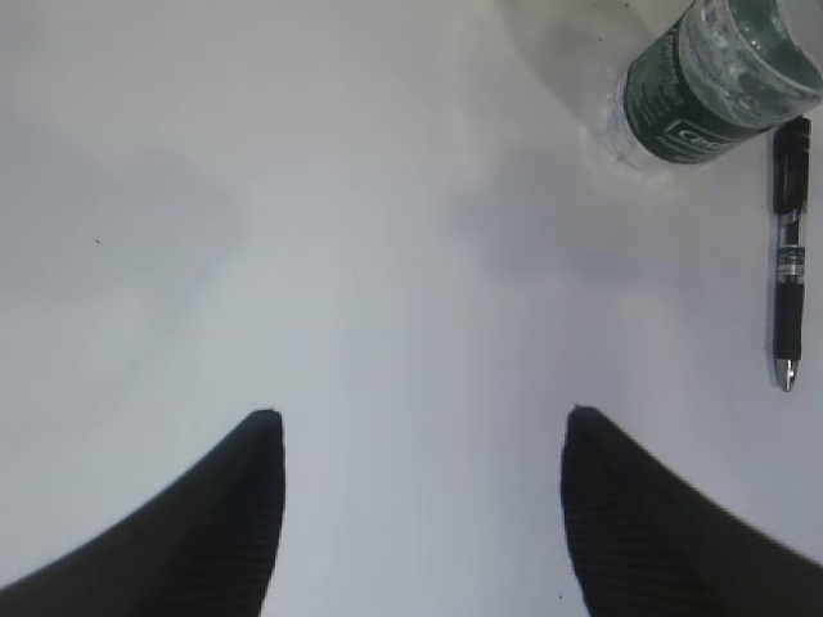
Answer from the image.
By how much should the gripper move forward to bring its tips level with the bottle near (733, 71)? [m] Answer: ~0.139 metres.
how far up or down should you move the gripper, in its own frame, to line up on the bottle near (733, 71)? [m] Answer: 0.063 metres up.
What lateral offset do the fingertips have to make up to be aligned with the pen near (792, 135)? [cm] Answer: 19.0 centimetres to the right.
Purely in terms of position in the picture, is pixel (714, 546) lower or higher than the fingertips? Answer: Lower.
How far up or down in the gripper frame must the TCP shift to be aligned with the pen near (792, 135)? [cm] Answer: 2.9 centimetres up.
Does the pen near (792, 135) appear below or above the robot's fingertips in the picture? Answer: Above.
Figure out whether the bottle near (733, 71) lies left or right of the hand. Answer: Right.
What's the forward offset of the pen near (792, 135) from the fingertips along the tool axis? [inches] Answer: ~9.1 inches.
